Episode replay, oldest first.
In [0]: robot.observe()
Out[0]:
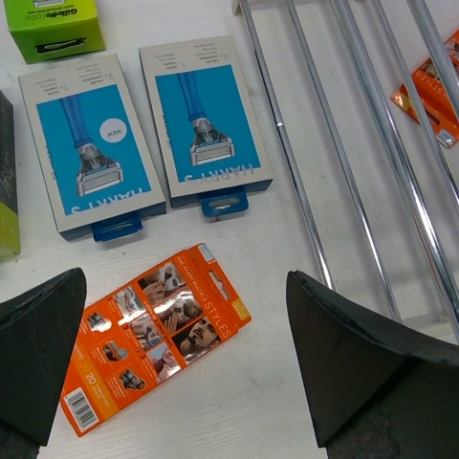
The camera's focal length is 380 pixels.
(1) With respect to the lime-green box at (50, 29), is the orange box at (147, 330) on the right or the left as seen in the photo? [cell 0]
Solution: right
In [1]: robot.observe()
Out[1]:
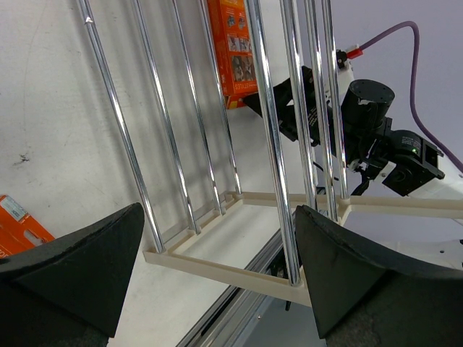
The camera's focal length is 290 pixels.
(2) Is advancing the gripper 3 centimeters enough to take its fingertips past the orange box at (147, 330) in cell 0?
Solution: no
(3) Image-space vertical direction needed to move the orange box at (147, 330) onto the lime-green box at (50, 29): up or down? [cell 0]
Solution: up
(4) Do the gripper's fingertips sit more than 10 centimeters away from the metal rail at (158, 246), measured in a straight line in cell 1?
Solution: yes
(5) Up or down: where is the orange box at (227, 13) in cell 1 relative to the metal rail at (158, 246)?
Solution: up
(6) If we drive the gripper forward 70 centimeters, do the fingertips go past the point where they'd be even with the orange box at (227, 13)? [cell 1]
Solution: yes
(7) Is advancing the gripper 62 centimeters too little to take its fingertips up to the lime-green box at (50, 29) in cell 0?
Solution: no
